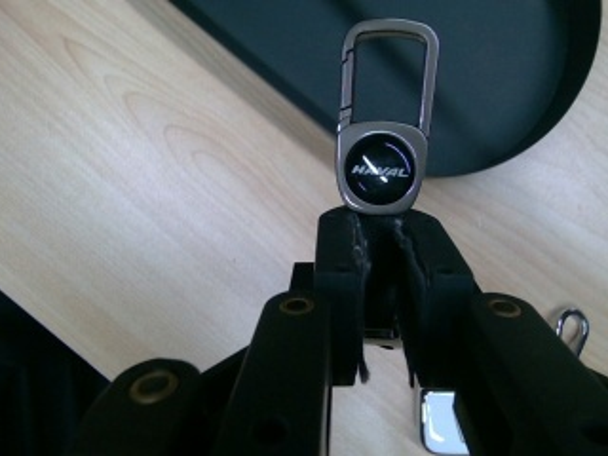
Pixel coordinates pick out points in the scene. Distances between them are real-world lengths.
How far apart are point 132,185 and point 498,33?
0.729 feet

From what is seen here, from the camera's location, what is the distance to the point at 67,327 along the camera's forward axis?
0.256m

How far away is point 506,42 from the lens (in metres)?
0.216

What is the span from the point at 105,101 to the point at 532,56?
24.0 cm

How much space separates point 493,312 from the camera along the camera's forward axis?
6.9cm

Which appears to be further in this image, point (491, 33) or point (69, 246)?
point (69, 246)

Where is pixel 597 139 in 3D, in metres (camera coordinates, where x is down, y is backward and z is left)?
(-0.050, -0.216, -0.164)

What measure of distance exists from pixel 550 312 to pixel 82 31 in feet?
1.018

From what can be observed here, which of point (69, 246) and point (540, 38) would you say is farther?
point (69, 246)

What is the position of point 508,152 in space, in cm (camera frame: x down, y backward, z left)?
(-4.1, -21.8, -11.2)

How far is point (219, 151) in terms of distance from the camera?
239 millimetres

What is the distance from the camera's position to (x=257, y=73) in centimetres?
23.2

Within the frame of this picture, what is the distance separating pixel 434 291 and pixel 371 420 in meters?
0.194

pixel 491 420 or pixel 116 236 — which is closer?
pixel 491 420

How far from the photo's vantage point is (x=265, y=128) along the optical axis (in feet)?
0.773

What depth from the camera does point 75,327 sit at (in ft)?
0.838

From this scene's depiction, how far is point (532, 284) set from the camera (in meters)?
0.225
